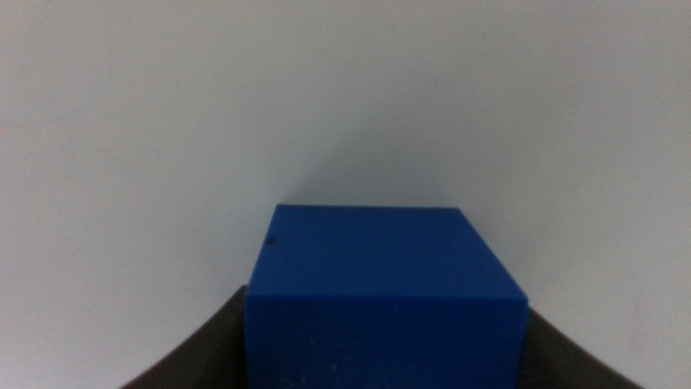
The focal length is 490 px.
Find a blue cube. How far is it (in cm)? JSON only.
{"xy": [384, 286], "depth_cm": 9.5}
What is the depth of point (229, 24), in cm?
12.9
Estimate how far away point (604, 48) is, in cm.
13.1
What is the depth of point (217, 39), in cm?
13.0
